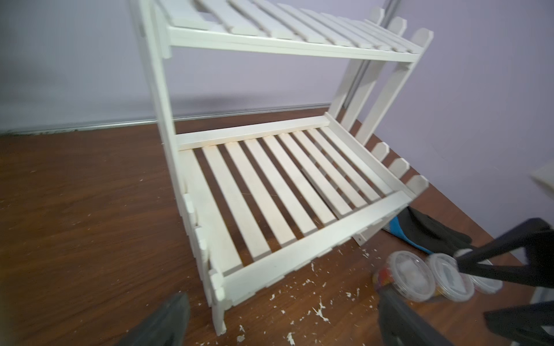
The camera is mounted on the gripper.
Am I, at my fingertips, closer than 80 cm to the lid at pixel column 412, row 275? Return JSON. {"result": true}
